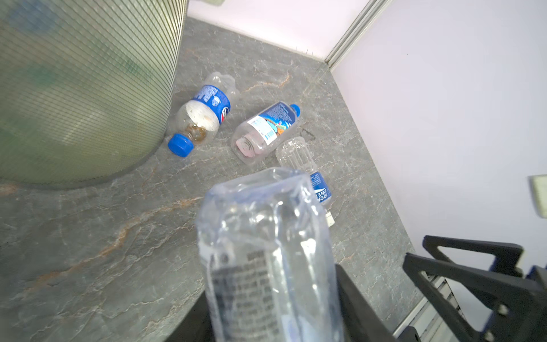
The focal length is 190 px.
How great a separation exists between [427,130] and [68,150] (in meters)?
0.672

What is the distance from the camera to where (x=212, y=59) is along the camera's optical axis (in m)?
0.423

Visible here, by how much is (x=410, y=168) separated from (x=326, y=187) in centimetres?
34.0

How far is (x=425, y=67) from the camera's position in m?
0.501

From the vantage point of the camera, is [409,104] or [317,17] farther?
[317,17]

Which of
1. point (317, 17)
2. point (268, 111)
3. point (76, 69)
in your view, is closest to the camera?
point (76, 69)

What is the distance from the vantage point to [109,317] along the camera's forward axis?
198 mm

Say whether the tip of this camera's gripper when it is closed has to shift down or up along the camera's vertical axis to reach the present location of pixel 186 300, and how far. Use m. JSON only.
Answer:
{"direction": "down", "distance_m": 0.099}

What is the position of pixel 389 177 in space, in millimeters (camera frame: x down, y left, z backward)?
(25, -332, -571)

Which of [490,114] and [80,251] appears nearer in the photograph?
[80,251]

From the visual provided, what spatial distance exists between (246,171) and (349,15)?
0.587 m

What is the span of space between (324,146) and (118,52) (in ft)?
1.407

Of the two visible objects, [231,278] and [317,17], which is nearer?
[231,278]

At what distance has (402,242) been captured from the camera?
1.609 feet

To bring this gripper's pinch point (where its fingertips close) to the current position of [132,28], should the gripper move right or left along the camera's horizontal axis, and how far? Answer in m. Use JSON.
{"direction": "left", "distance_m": 0.095}

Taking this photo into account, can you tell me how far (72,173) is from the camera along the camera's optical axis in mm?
197

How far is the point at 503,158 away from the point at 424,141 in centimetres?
14.4

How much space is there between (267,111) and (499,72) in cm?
49.8

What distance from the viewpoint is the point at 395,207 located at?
555mm

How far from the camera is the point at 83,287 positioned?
197mm

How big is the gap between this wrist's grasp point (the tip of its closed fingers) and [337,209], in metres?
0.357

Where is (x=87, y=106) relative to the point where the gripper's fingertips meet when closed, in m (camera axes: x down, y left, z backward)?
(-0.095, 0.143, -0.051)

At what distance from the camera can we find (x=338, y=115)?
1.939 ft

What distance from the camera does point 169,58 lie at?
0.612 ft

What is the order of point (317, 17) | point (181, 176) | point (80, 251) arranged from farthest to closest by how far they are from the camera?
point (317, 17)
point (181, 176)
point (80, 251)

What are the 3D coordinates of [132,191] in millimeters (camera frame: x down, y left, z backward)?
(28, 190, -252)

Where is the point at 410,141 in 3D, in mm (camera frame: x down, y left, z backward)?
(-68, -369, -533)
